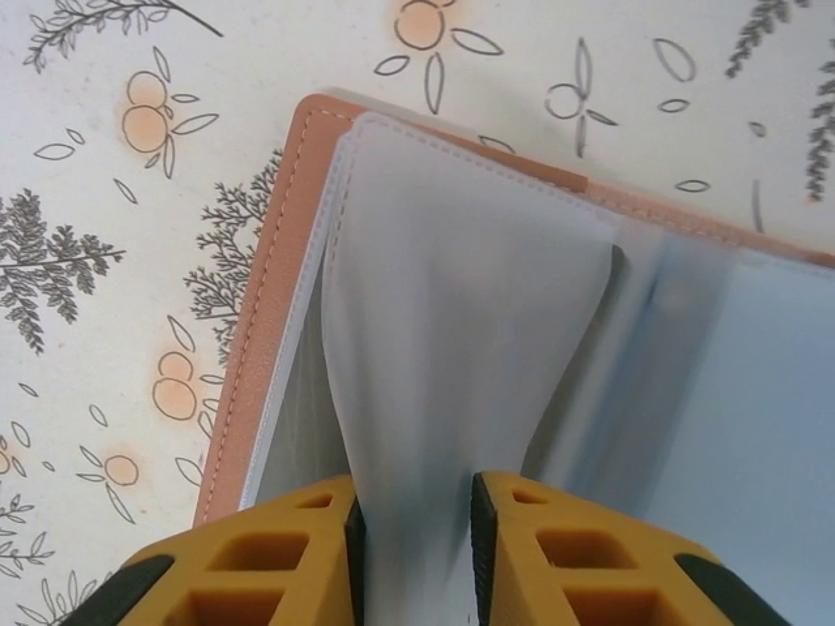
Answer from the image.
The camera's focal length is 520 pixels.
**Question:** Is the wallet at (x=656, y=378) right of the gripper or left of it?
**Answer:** Right

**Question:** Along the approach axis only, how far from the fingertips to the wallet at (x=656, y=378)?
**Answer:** About 0.015 metres

